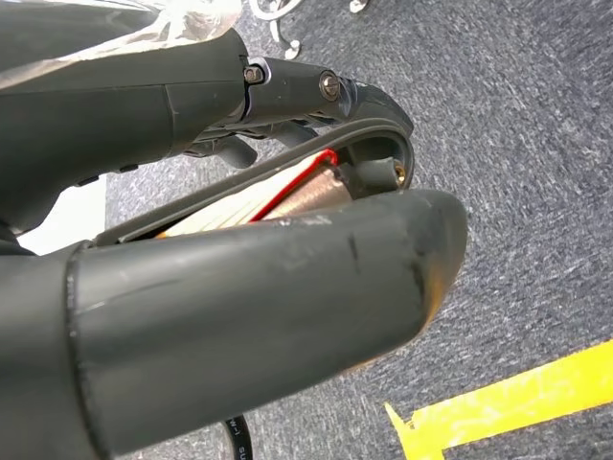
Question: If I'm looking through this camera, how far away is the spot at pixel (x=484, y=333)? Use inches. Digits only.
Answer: 24.5

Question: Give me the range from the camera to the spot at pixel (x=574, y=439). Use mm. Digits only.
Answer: 519

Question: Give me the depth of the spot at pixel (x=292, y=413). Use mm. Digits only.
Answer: 814

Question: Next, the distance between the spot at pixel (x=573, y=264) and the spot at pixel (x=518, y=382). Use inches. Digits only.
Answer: 7.0

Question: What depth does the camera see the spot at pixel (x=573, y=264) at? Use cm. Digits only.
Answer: 56.9

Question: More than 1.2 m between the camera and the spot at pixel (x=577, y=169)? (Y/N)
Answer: N

